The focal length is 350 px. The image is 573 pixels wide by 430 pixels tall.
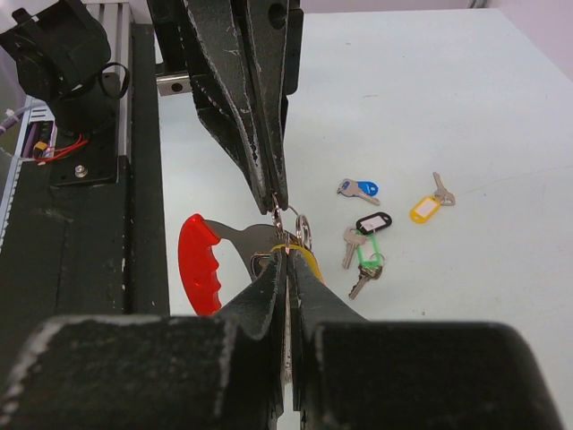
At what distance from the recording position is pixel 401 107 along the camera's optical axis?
520mm

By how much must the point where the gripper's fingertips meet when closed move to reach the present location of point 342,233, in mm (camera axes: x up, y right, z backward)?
(-1, 59, -244)

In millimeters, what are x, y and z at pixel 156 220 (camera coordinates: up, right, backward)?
(-4, -149, -387)

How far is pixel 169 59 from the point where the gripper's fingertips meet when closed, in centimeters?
12.4

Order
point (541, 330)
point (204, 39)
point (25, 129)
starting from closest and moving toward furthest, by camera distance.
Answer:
point (204, 39), point (541, 330), point (25, 129)

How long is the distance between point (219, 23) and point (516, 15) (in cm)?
77.3

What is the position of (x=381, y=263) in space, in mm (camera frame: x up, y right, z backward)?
(-50, 98, -375)

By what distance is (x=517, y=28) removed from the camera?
67.2cm

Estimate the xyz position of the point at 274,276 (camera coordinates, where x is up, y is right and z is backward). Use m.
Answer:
(-0.018, -0.005, -0.109)

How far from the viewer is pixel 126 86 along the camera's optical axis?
458 mm

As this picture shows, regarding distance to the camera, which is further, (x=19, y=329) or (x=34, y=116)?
(x=34, y=116)

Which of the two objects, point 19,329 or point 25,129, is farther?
point 25,129

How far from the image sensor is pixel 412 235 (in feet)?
1.309

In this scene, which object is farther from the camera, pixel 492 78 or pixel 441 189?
pixel 492 78

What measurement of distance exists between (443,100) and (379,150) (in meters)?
0.163

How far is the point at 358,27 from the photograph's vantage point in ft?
2.064

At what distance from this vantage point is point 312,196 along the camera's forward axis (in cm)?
41.8

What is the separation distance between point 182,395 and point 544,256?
47.5 centimetres

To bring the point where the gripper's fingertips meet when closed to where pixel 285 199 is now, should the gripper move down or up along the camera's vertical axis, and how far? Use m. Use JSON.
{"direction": "up", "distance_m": 0.025}

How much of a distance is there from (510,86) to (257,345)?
682 mm

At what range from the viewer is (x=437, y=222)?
1.349ft

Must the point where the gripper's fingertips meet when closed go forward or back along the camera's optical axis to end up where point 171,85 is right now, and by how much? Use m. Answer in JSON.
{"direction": "forward", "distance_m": 0.040}

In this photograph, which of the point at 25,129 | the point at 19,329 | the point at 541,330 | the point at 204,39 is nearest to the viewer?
the point at 204,39

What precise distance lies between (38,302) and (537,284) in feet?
1.664

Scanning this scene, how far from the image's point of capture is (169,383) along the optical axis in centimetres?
3.1

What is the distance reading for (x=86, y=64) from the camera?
357 mm

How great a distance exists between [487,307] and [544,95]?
16.31 inches
